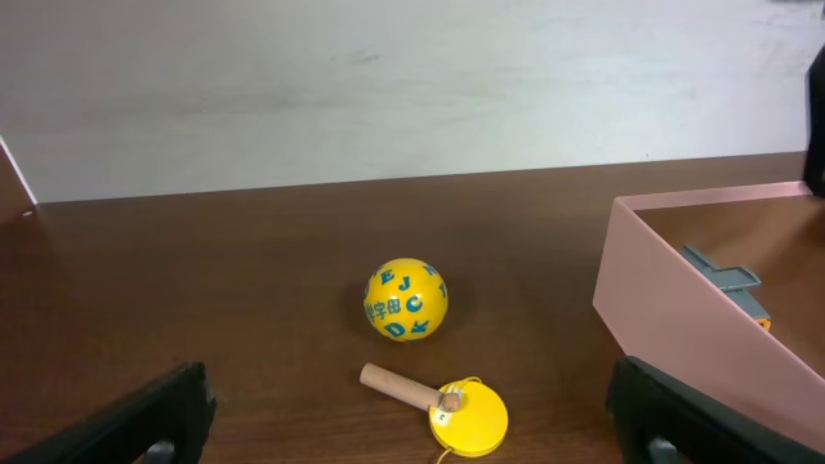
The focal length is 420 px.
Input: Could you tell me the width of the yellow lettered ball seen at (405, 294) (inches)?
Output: roughly 2.5 in
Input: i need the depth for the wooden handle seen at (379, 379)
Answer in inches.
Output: roughly 11.3 in
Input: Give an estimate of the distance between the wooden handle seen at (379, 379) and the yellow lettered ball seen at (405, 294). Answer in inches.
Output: roughly 2.6 in
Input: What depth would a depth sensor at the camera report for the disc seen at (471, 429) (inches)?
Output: roughly 10.1 in
